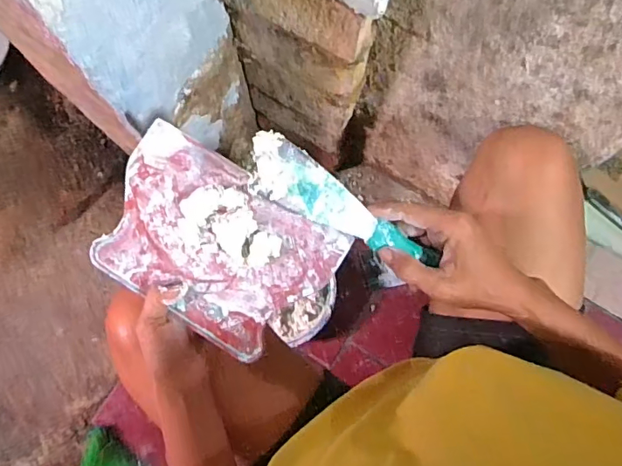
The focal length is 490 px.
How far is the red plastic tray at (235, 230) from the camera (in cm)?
43.2
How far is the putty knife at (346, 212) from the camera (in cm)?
39.0
